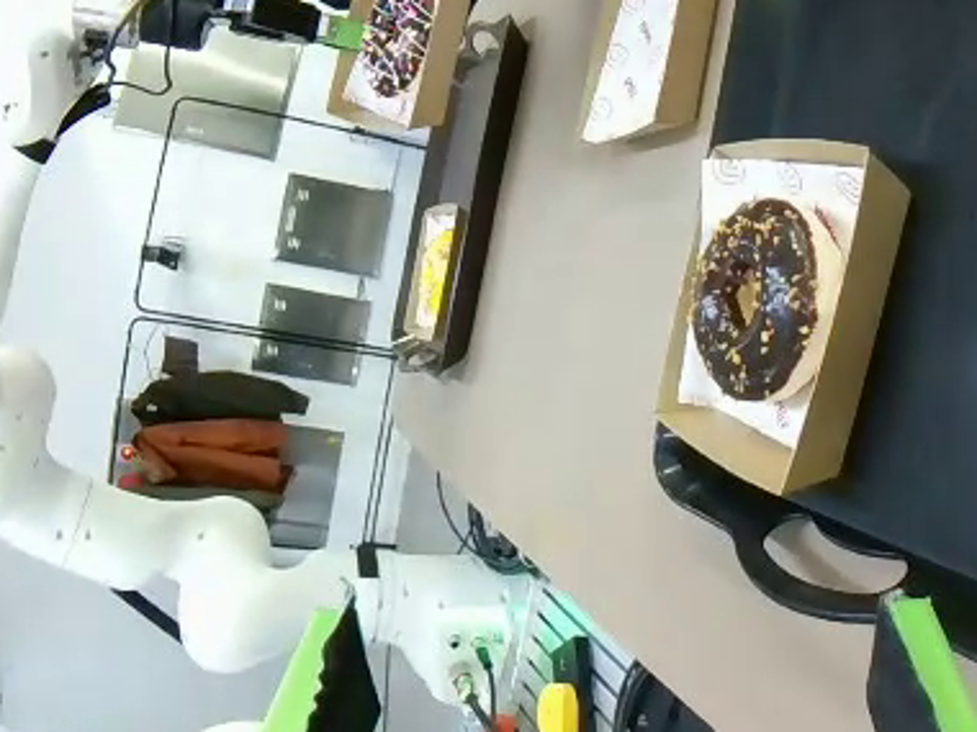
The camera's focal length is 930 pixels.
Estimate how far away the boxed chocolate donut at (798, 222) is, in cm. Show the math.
Real size ~ 14.9 cm
Edges: (747, 477), (814, 142)
Size in the image = sqrt((814 - 747)**2 + (477 - 142)**2) = 342 px
Depth = focal length * real size / size in the image = 930 * 14.9 / 342 = 40.5 cm
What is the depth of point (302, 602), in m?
1.010
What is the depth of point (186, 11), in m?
0.603
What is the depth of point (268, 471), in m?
4.248
